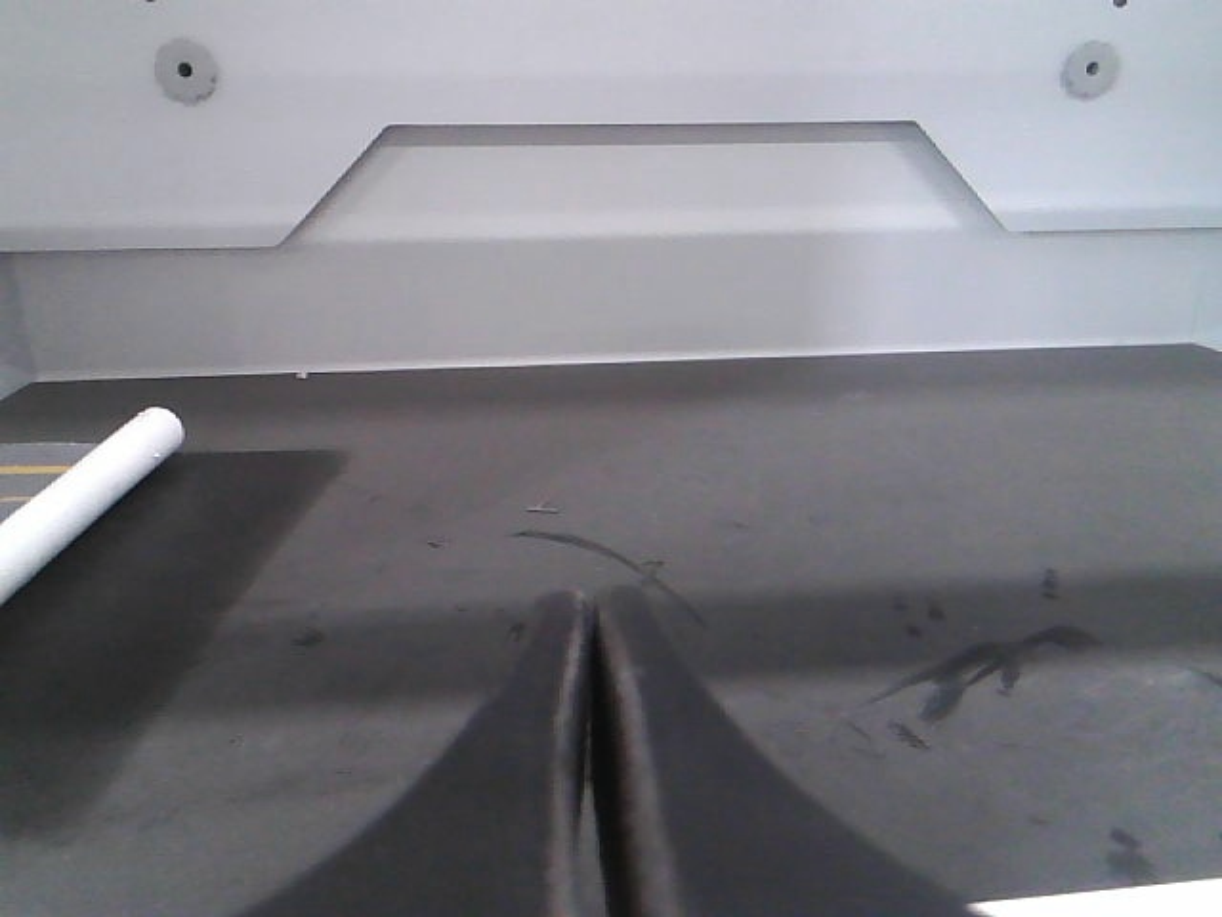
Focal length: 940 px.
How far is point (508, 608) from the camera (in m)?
0.507
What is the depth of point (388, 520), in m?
0.621
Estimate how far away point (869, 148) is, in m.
0.951
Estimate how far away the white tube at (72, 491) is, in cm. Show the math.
Real span ≈ 3.4 cm
Edges: (59, 477), (96, 518)
Span in the image = √((96 - 59)² + (518 - 477)²) = 55 px
Distance = focal length · real span / span in the image = 940 · 3.4 / 55 = 58.1 cm
